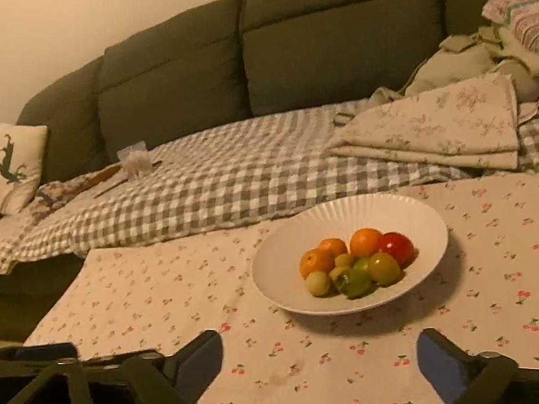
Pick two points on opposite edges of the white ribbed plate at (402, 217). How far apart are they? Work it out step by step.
Real span ≈ 21.0 cm
Edge pixels: (252, 278), (447, 232)
Span in pixels = √((447 − 252)² + (278 − 232)²) = 200 px
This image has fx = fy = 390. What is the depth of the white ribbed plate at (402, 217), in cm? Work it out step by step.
Depth = focal length × real span ÷ span in pixels = 390 × 21.0 ÷ 200 = 41.0 cm
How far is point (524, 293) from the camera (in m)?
0.321
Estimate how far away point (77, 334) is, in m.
0.468
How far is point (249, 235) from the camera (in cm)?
57.1
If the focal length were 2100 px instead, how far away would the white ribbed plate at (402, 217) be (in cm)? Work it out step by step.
Depth = focal length × real span ÷ span in pixels = 2100 × 21.0 ÷ 200 = 220.5 cm
